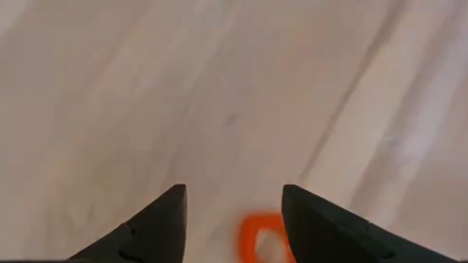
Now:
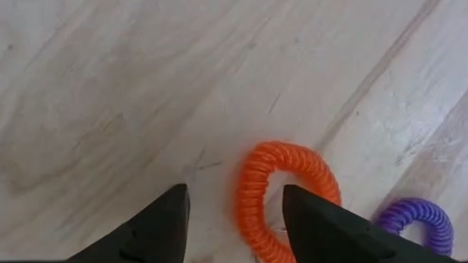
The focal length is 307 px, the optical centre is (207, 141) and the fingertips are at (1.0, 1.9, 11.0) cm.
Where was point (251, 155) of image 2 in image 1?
[244, 222]
